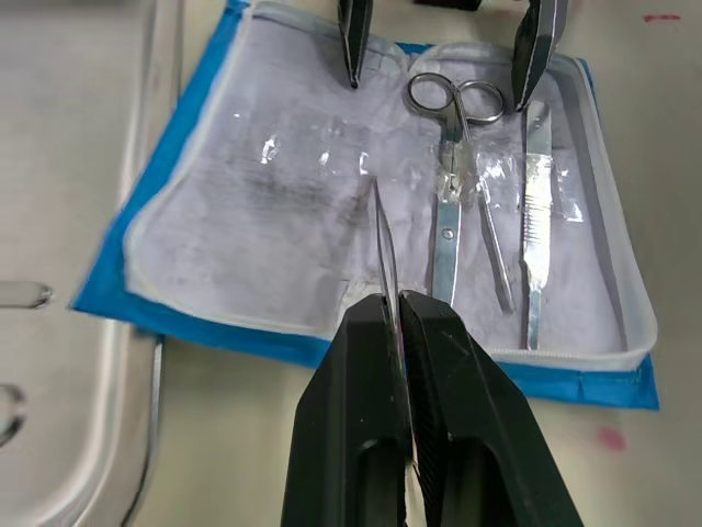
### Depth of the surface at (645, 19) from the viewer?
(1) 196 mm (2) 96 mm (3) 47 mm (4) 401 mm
1

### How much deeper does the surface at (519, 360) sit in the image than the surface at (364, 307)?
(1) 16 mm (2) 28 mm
2

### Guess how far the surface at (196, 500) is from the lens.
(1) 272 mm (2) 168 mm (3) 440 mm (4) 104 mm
4

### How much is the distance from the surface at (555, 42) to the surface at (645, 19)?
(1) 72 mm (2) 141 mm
1

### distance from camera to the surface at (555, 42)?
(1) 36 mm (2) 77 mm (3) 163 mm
3

